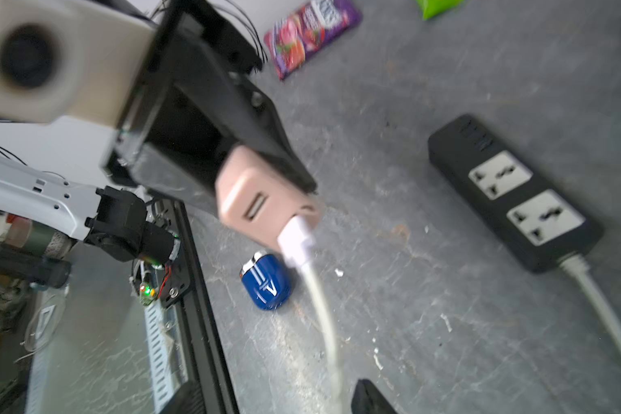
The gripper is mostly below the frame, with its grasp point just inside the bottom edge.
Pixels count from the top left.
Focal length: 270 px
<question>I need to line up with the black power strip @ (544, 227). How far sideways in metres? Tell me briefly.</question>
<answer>Roughly 0.213 meters right for the black power strip.</answer>
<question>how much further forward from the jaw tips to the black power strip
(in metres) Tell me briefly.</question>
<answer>0.139 meters more.</answer>
